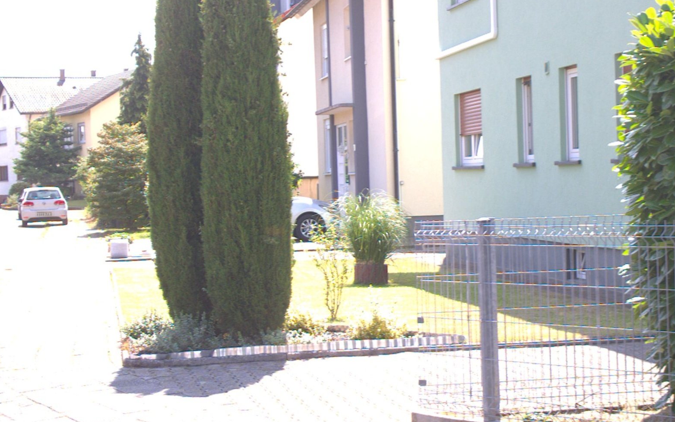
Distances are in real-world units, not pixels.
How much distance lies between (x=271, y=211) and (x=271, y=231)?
0.55 ft

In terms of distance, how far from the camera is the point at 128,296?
20041 mm

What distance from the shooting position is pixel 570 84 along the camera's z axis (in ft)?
65.1

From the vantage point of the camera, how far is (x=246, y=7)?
12.4 m

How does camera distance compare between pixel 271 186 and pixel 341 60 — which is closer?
pixel 271 186

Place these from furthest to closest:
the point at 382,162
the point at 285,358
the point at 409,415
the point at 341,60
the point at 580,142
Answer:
the point at 341,60 → the point at 382,162 → the point at 580,142 → the point at 285,358 → the point at 409,415

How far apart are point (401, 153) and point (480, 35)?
8.99m

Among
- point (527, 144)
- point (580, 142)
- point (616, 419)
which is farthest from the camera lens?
point (527, 144)

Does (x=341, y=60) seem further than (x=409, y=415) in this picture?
Yes

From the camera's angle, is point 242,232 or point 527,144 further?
point 527,144

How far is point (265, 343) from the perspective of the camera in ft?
40.9

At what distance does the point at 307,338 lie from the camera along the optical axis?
40.9ft

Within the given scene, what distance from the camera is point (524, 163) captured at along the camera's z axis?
22.2 m

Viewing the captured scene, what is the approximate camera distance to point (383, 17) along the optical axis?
115 feet

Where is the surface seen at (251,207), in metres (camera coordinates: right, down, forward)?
(-0.71, -0.03, 12.30)

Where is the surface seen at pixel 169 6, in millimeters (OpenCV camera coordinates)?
(-1484, -1790, 13049)

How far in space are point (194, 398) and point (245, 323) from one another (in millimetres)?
1891

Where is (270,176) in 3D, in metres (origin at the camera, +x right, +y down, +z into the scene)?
(-0.55, -0.29, 12.29)

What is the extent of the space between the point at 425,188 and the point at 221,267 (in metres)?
21.0

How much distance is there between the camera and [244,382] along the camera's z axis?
11219 mm

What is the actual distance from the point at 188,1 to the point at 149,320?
451cm

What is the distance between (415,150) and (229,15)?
69.0ft

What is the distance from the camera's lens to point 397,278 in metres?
20.6
